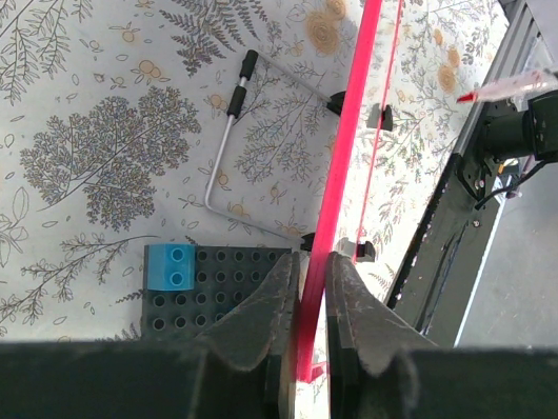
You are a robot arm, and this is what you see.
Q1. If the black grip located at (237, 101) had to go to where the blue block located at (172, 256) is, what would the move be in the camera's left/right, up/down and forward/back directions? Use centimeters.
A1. Left by 3.2 centimetres, down by 12.4 centimetres, back by 7.2 centimetres.

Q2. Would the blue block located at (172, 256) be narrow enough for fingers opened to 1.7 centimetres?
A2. No.

